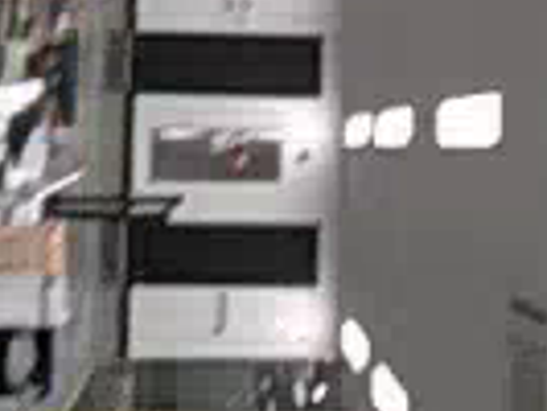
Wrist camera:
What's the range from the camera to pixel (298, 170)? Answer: Roughly 9.27 m
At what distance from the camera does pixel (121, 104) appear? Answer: Roughly 8.88 m
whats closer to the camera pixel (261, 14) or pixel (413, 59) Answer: Pixel (413, 59)
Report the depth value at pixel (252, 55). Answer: Roughly 8.95 m
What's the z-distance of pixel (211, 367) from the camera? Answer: Roughly 9.62 m
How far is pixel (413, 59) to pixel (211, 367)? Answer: Roughly 4.26 m
